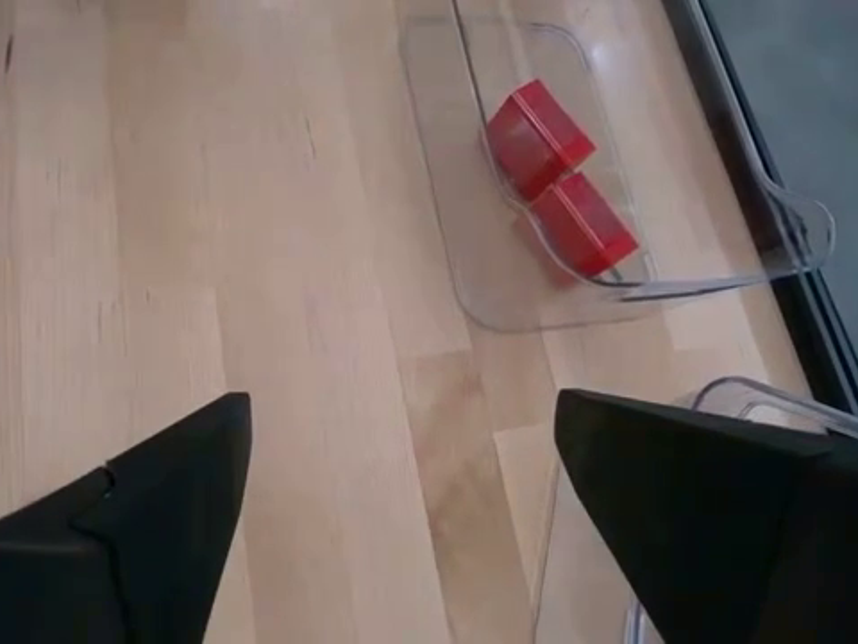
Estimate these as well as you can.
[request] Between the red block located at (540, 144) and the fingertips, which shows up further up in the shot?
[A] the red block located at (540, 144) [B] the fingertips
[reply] A
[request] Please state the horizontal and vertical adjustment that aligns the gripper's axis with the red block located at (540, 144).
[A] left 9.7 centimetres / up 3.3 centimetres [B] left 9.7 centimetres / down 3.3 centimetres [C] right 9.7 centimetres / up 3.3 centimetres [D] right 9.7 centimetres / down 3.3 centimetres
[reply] C
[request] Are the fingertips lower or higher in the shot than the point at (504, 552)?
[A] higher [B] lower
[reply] A
